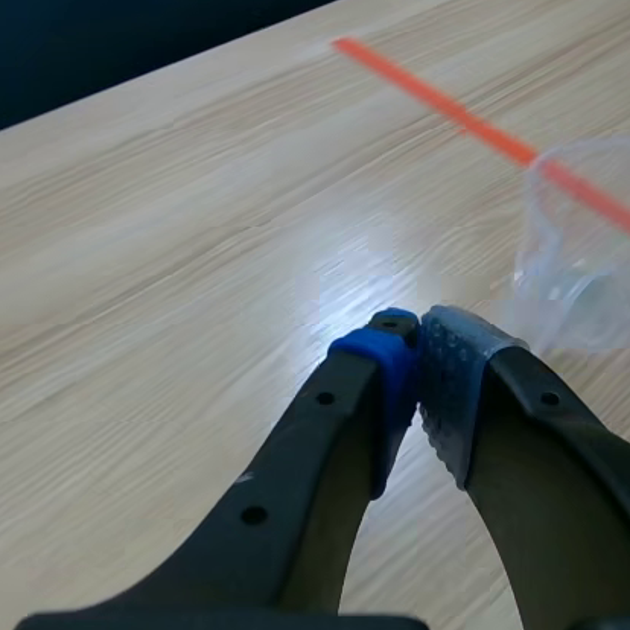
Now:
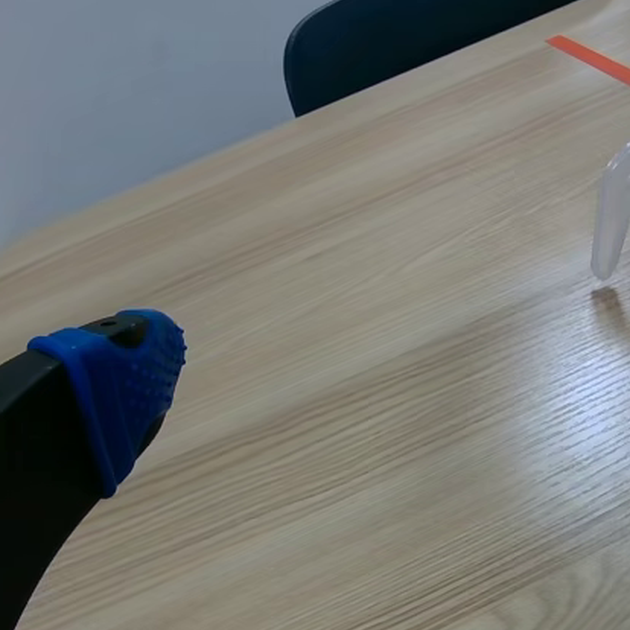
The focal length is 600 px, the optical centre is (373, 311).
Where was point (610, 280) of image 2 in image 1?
hidden
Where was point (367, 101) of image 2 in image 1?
[100, 114]
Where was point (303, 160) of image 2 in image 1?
[9, 213]
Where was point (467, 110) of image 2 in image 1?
[251, 138]
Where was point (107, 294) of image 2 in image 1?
out of view
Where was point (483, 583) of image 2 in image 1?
out of view
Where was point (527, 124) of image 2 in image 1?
[334, 164]
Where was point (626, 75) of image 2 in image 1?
[438, 101]
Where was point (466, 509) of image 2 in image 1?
out of view
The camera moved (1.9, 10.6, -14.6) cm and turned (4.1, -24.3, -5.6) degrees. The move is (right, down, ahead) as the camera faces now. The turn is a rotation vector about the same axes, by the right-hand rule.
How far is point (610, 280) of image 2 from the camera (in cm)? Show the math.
In image 1: hidden, so can't triangulate
Depth ≈ 40.4 cm
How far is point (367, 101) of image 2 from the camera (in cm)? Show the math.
In image 1: (100, 114)
Lens distortion: small
Without the rotation = (100, 114) rotated by (-4.1, 24.3, 5.6) degrees = (389, 164)
Shift in y = 164 − 101 = 63 px
Pixels from centre = 164 − 311 = -147 px
Depth = (focal length × move down − pixels from centre × move ahead) / shift = (600 × 10.6 − (-147) × (-14.6)) / 63 = (6360 − 2146.2) / 63 = 4213.8 / 63 = 66.9 cm
